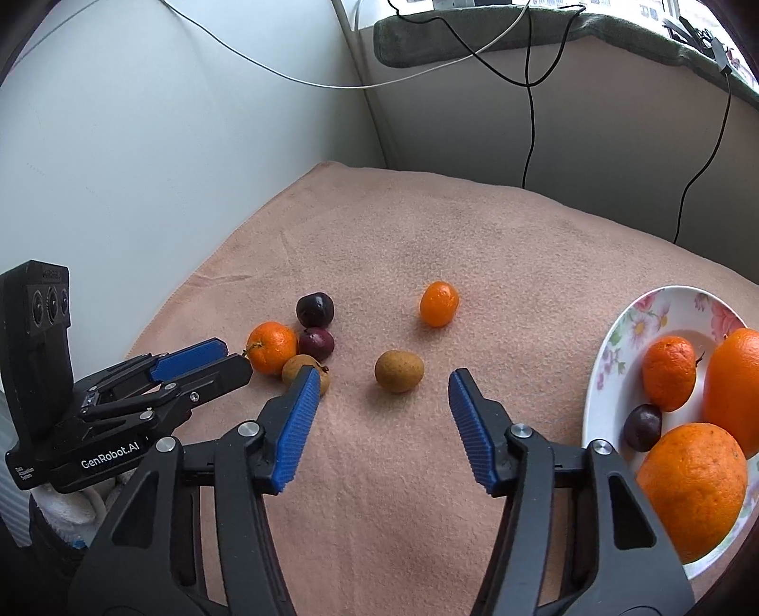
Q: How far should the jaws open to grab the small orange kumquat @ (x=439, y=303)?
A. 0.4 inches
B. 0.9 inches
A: B. 0.9 inches
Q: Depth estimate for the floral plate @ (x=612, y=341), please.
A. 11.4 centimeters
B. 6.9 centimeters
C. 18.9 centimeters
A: A. 11.4 centimeters
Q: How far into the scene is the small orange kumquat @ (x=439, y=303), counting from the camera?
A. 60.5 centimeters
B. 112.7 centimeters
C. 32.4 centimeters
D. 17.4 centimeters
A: D. 17.4 centimeters
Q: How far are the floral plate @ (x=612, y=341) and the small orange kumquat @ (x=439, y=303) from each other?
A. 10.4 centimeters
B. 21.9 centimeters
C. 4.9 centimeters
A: A. 10.4 centimeters
